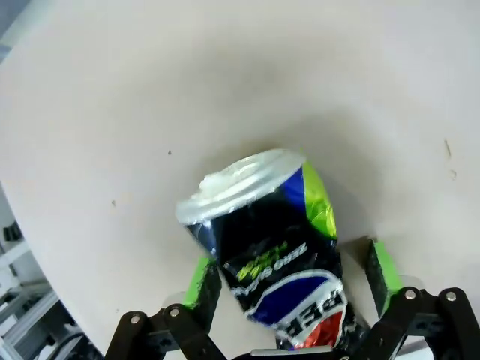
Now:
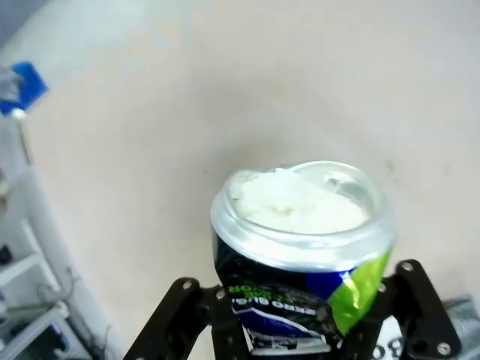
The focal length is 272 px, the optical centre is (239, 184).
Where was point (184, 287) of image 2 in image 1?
on the gripper
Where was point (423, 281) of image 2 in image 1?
on the gripper
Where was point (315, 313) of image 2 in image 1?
moved
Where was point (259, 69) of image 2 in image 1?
out of view
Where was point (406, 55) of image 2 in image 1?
out of view
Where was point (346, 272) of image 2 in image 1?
moved
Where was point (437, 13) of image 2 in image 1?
out of view
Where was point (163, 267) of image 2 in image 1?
[126, 277]
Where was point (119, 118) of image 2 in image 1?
[57, 82]
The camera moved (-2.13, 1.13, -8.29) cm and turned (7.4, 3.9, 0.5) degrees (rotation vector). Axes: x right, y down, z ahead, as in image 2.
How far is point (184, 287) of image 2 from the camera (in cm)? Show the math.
Same point in image 1: it moves with the camera, so can't triangulate
Depth by eye ~ 10.9 cm
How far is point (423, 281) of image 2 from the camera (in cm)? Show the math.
Same point in image 1: it moves with the camera, so can't triangulate
Depth by eye ~ 8.8 cm
